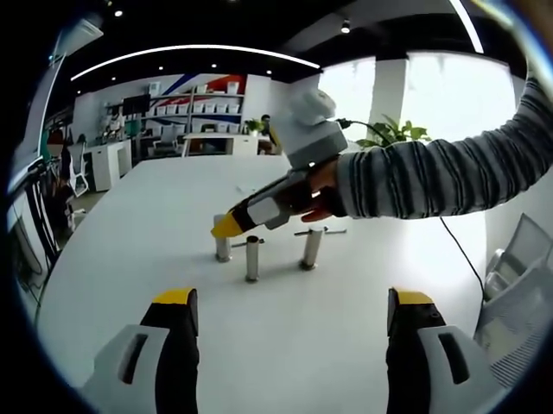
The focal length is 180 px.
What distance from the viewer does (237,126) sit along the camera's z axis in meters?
4.69

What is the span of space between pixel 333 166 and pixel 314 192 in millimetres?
32

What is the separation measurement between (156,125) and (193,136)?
2.52 metres

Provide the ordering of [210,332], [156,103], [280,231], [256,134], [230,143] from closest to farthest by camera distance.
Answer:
[210,332], [280,231], [230,143], [256,134], [156,103]

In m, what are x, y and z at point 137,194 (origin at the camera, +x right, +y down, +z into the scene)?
(-0.418, -0.045, 0.381)

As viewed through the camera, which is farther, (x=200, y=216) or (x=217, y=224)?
(x=200, y=216)

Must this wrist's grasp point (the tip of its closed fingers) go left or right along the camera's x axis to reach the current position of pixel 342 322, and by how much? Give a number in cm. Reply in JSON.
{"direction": "right", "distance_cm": 5.8}

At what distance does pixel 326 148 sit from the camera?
165 millimetres

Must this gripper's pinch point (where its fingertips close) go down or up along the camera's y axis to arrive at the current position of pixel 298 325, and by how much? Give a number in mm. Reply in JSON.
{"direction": "down", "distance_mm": 64}

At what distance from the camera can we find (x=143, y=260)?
200 mm

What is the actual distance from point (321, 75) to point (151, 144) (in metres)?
4.82

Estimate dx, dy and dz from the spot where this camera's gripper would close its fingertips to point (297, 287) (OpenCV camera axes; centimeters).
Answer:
(0.8, 3.9, 10.3)

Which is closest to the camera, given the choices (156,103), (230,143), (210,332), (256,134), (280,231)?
(210,332)

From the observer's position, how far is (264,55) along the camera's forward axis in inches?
139.79

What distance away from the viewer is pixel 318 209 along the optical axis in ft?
0.66

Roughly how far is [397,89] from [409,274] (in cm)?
298.6

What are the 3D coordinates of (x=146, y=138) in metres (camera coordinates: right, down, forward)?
(-3.813, -1.948, 3.536)

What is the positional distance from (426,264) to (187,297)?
1.297 ft

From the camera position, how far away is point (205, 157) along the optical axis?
882mm

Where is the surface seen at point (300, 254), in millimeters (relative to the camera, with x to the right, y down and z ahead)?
(19, 69, 282)

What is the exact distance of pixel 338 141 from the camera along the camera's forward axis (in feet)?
0.54

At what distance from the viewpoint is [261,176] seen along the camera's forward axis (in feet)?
2.12

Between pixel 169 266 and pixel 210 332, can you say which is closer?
pixel 210 332

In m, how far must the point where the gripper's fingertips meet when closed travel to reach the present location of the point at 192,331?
0.07

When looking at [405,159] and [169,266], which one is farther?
[169,266]

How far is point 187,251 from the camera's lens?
0.798 ft

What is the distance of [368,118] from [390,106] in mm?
496
